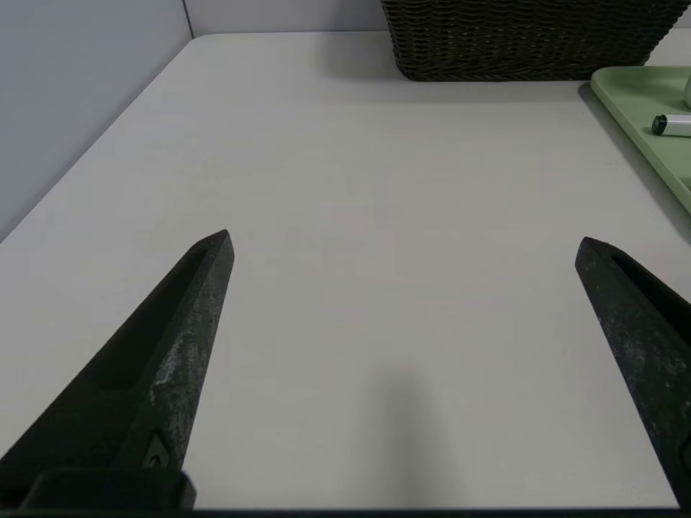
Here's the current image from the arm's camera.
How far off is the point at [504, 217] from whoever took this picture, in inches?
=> 11.2 inches from the camera.
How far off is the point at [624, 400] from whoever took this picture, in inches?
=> 7.5 inches from the camera.
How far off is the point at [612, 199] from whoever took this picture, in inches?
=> 11.5 inches from the camera.
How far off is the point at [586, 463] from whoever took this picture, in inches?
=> 6.7 inches from the camera.
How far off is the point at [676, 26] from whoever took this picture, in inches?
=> 21.2 inches from the camera.
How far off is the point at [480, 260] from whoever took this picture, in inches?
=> 10.2 inches from the camera.
